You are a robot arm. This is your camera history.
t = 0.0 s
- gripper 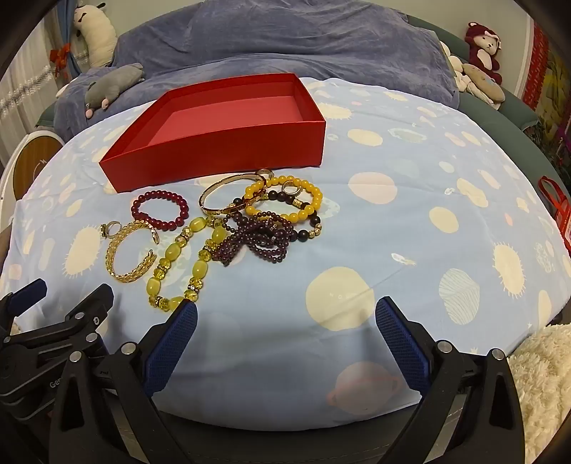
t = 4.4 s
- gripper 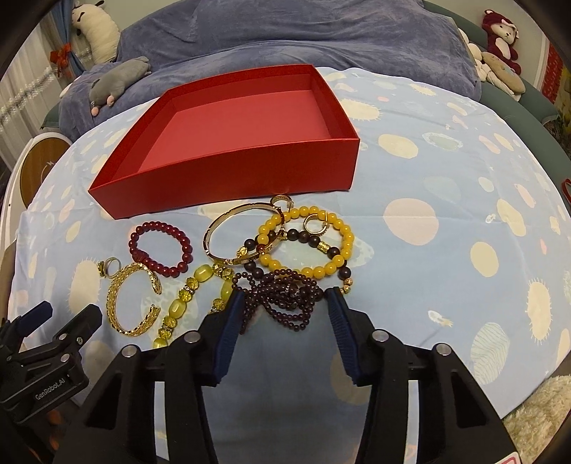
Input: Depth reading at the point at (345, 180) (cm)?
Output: 16.5 cm.
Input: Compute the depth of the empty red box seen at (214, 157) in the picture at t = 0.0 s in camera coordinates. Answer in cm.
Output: 19.1 cm.
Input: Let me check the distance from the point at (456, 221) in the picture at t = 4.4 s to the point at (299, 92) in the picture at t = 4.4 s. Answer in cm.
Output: 28.9 cm.
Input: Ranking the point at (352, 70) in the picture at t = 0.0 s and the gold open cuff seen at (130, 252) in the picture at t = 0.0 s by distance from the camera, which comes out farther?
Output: The point at (352, 70) in the picture at t = 0.0 s.
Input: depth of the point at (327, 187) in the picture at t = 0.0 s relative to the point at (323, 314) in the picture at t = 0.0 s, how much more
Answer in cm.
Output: 6.5 cm.
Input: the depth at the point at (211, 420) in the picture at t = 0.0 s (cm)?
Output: 9.2 cm.
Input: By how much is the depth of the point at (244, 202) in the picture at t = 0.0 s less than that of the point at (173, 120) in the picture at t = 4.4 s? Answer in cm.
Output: 11.4 cm.
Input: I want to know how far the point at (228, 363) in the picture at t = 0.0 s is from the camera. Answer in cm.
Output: 11.4 cm.
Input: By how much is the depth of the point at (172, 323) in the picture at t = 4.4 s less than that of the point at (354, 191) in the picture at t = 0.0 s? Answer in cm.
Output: 6.7 cm.
